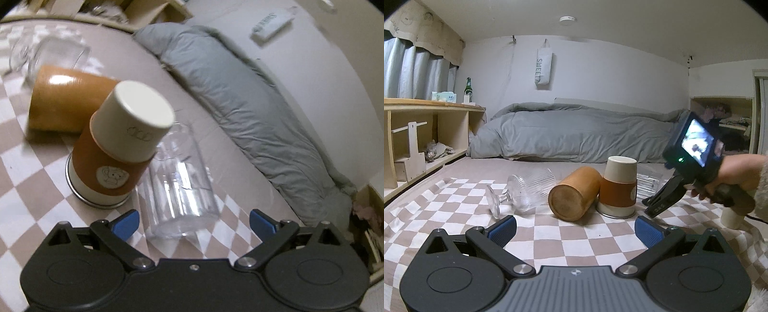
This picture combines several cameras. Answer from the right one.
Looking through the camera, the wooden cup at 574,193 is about 28 centimetres away.
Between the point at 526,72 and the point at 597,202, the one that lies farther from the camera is the point at 526,72.
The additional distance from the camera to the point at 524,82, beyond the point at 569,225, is 93 centimetres.
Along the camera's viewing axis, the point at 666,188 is 26 centimetres out.
